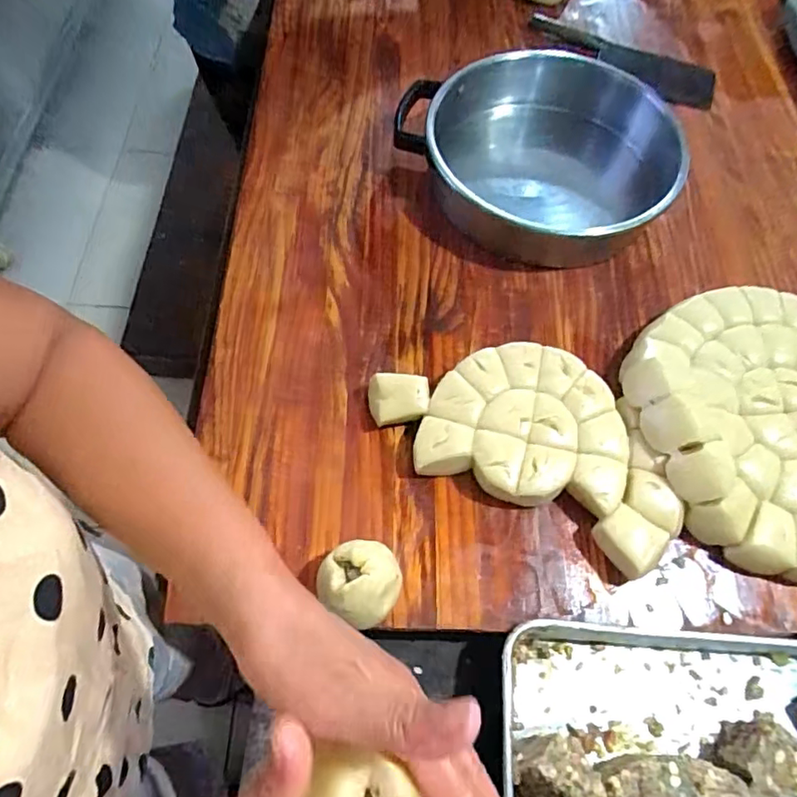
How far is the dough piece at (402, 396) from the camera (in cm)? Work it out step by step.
Opposite edges: (367, 397), (430, 397)
Actual span ≈ 6.7 cm
Span in the image = 430 − 367 = 63 px
Focal length ≈ 560 px
Distance from the camera = focal length × actual span ÷ span in the image = 560 × 6.7 ÷ 63 = 59.6 cm
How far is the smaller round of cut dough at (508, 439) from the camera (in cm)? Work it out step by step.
Opposite edges: (413, 442), (629, 442)
Actual span ≈ 22.7 cm
Span in the image = 629 − 413 = 216 px
Distance from the camera = focal length × actual span ÷ span in the image = 560 × 22.7 ÷ 216 = 58.9 cm
